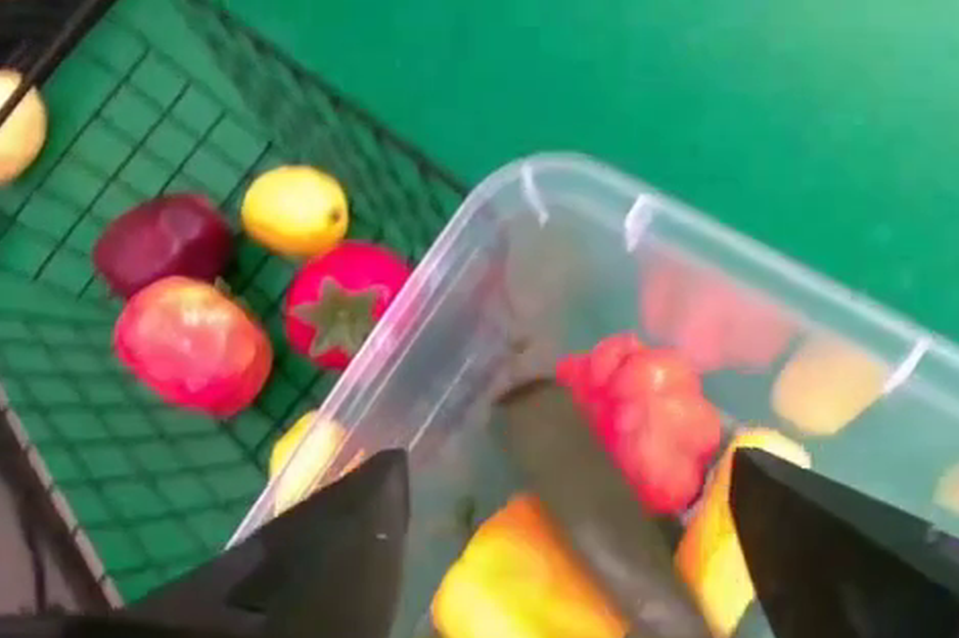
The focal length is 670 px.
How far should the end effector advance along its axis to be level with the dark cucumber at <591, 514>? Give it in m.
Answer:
0.082
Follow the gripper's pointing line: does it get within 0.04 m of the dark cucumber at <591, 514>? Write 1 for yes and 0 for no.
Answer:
0
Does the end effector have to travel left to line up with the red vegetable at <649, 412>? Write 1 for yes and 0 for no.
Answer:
0
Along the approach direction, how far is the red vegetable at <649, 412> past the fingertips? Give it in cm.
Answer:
11.0
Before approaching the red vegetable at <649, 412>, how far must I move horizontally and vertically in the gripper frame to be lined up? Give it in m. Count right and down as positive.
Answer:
[0.033, 0.039]
